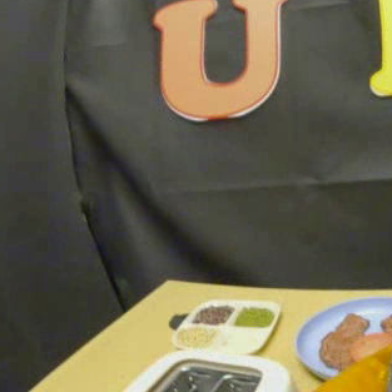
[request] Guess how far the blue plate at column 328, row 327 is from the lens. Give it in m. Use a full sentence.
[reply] In camera coordinates, the blue plate at column 328, row 327 has a depth of 0.533 metres.
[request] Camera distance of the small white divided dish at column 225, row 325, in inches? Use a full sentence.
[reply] The small white divided dish at column 225, row 325 has a depth from the camera of 24.5 inches.
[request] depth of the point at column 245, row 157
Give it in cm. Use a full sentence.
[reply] The camera is separated from the point at column 245, row 157 by 80.9 centimetres.
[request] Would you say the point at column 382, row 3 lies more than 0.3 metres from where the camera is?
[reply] Yes
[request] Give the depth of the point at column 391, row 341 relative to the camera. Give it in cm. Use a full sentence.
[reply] The point at column 391, row 341 has a depth from the camera of 44.6 centimetres.
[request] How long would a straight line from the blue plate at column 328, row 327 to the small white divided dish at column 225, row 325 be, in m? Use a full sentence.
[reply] Measured point to point, the blue plate at column 328, row 327 and the small white divided dish at column 225, row 325 are 0.169 metres apart.
